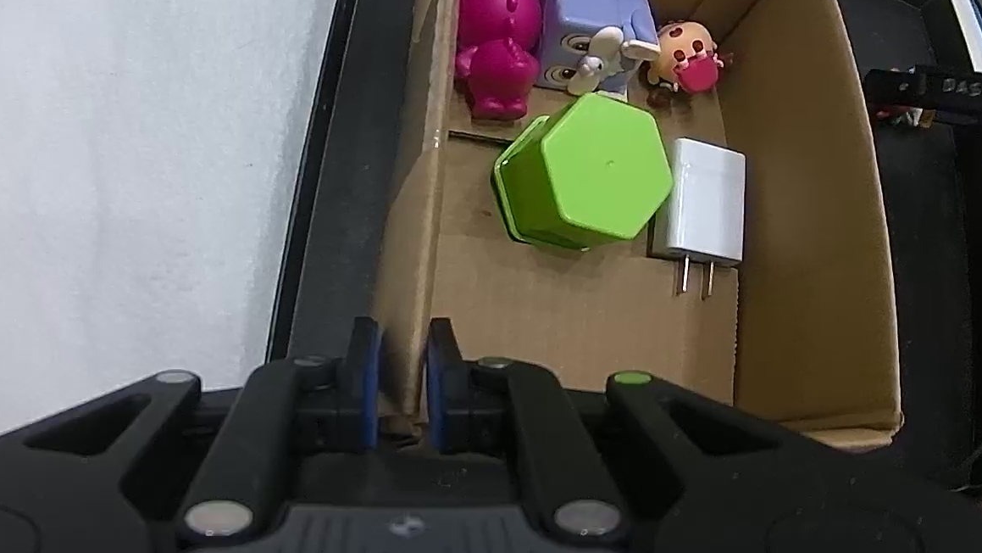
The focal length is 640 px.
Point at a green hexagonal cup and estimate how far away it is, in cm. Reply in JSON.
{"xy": [583, 177], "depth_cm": 19.8}
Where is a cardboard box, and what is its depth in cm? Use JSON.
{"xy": [790, 337], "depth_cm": 19.3}
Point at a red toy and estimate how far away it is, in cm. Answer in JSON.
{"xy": [498, 5], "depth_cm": 23.1}
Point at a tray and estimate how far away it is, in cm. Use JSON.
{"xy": [941, 181], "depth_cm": 29.0}
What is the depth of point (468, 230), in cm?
23.4
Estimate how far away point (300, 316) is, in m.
0.23
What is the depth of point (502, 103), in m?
0.24
